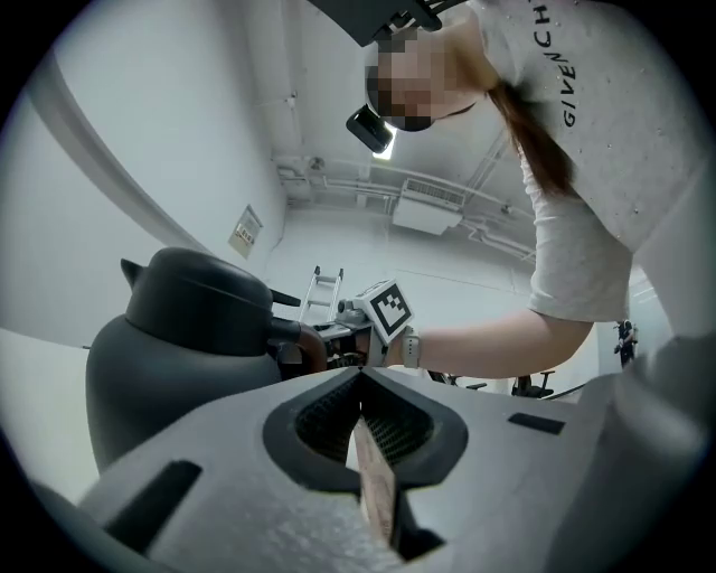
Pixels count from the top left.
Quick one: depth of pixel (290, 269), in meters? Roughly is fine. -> 2.43 meters
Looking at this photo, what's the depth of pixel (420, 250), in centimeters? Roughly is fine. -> 274 centimeters
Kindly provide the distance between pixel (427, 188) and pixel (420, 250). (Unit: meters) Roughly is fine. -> 1.02 meters
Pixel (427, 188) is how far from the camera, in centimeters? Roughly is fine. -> 203 centimeters
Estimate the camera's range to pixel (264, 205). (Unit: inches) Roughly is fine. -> 80 inches
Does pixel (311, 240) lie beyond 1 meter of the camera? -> yes
